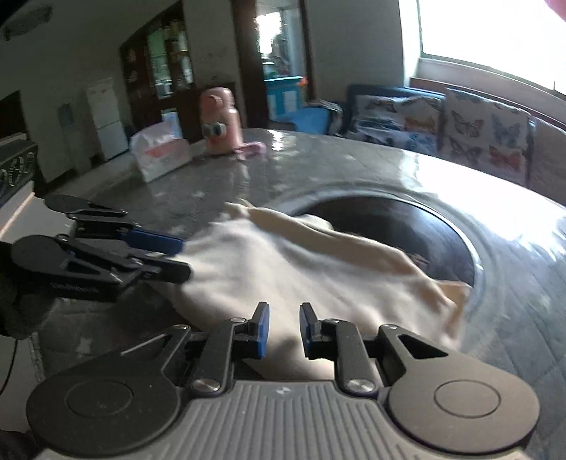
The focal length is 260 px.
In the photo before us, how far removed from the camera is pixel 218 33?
6.885 feet

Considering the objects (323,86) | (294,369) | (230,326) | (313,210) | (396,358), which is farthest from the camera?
(323,86)

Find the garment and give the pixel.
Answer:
(283, 276)

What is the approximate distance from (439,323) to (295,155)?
0.425 metres

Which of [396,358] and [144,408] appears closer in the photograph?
[144,408]

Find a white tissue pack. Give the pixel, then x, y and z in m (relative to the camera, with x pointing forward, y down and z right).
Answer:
[160,152], at (0.494, -0.198, -0.260)

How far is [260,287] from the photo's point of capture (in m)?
0.209

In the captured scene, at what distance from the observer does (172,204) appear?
1.300 feet

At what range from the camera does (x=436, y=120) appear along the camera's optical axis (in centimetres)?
132.8

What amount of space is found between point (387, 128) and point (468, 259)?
1.501m

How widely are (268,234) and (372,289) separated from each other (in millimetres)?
123

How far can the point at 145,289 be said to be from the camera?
24.9 cm

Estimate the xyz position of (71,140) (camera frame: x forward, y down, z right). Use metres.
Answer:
(3.014, -1.731, -3.460)

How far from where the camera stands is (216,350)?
0.240 feet

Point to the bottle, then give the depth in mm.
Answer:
(220, 120), 515 mm

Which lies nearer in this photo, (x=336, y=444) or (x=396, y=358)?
(x=336, y=444)

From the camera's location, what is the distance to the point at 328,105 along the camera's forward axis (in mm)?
1606

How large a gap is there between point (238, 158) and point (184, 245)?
1.070 feet

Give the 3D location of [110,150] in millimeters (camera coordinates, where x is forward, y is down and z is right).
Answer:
(3525, -1601, -2894)

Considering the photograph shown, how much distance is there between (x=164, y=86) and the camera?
3.472 meters
